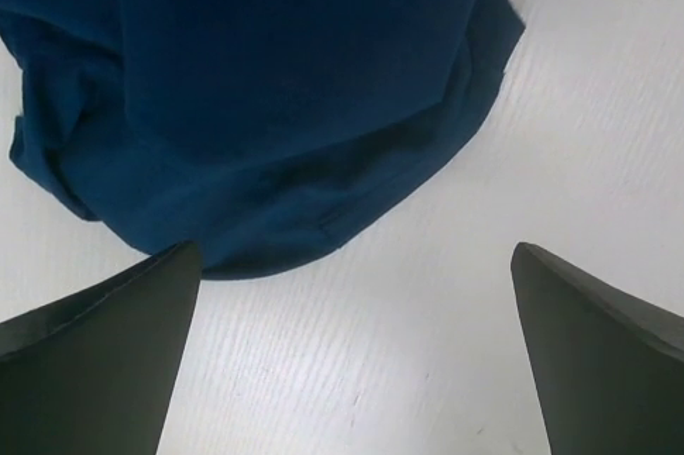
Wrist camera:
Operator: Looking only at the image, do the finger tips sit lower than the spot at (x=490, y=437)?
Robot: no
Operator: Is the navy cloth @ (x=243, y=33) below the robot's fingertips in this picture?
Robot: no
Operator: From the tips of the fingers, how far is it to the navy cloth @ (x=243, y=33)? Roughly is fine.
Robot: 14 cm
